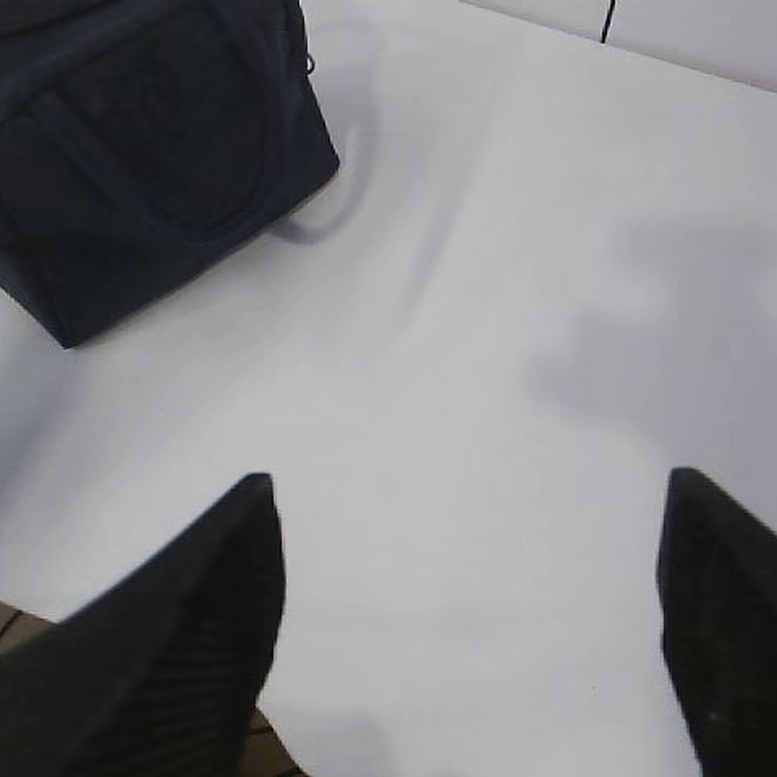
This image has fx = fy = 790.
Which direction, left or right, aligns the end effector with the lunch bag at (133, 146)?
With the gripper as reference, the lunch bag at (133, 146) sits to the left.

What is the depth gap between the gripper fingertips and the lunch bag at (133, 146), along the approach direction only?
Only counting the approach direction, the lunch bag at (133, 146) is forward of the fingertip plane by 13.6 in.

